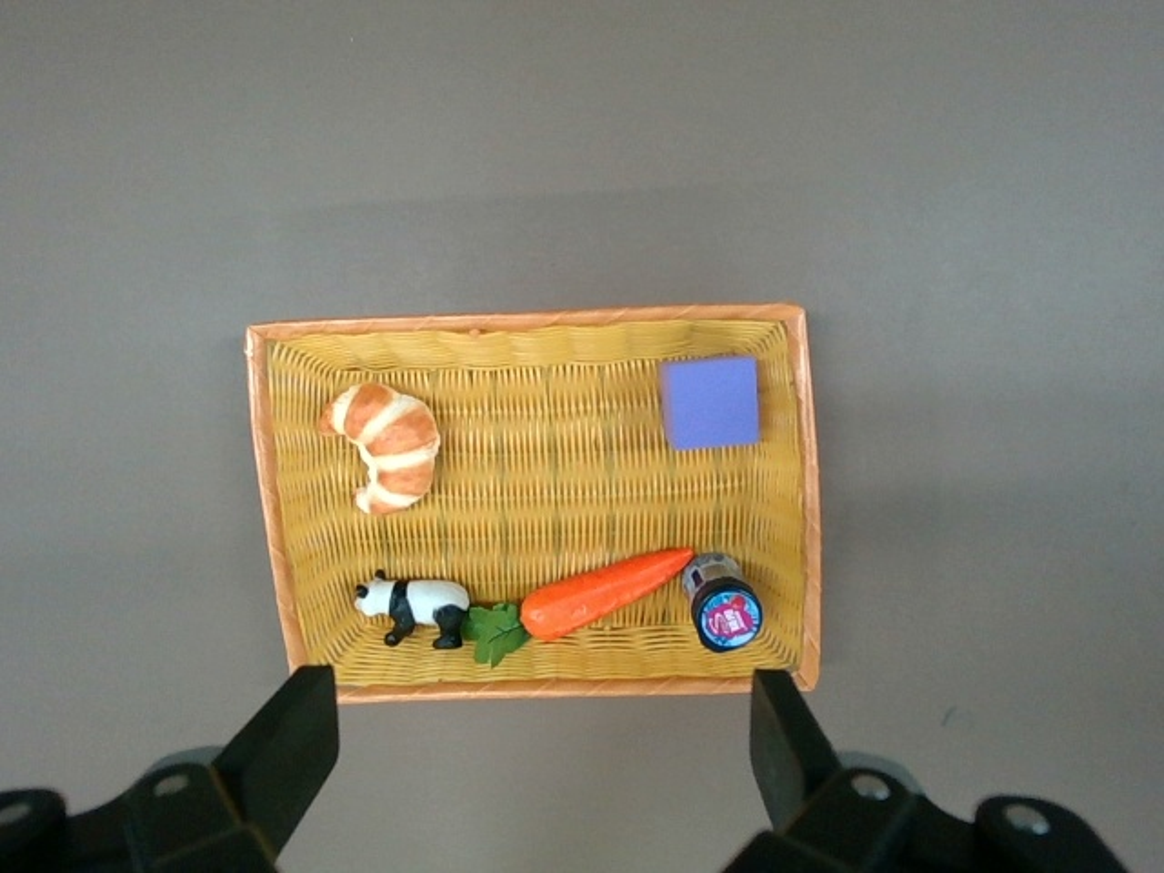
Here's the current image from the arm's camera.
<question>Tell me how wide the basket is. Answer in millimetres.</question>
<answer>280 millimeters</answer>
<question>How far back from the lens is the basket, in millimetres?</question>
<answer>565 millimeters</answer>
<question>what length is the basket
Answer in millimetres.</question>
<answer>398 millimeters</answer>
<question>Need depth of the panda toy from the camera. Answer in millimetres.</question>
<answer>546 millimeters</answer>
